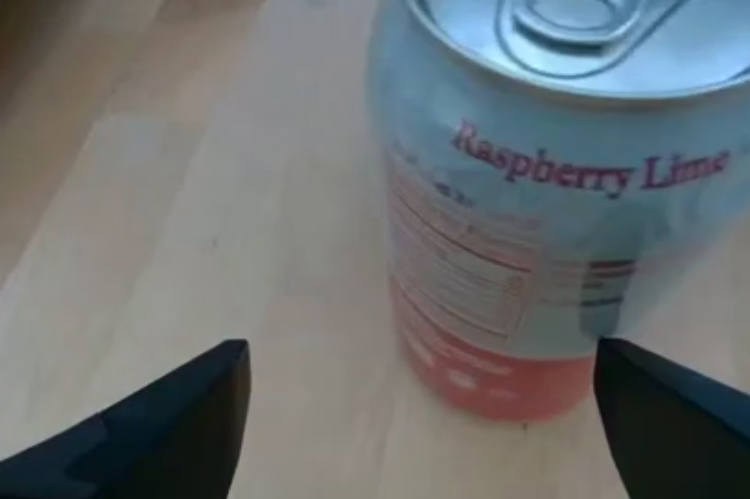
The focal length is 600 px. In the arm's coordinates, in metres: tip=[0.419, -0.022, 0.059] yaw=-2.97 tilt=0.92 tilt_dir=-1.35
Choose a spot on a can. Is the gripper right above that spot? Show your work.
Can: pixel (574, 162)
Going straight down, the gripper lands at: (413, 457)
Gap right in the picture ≈ 0.022 m
Gap up in the picture ≈ 0.010 m
Picture right, in the arm's axes = (cos(yaw), sin(yaw)) = (cos(-2.97), sin(-2.97)) = (-0.985, -0.171)
Picture up, in the arm's axes = (-sin(yaw), cos(yaw)) = (0.171, -0.985)
Move = gap right × picture right + gap up × picture up = 0.022 × (-0.985, -0.171) + 0.010 × (0.171, -0.985) = (-0.020, -0.014) m
Goal = tip + move = (0.419, -0.022) + (-0.020, -0.014) = (0.399, -0.036) m
Distance to move = √((-0.020)² + (-0.014)²) = 0.024 m
Lined up (within 0.02 m)? 0.024 ≥ 0.02, so no
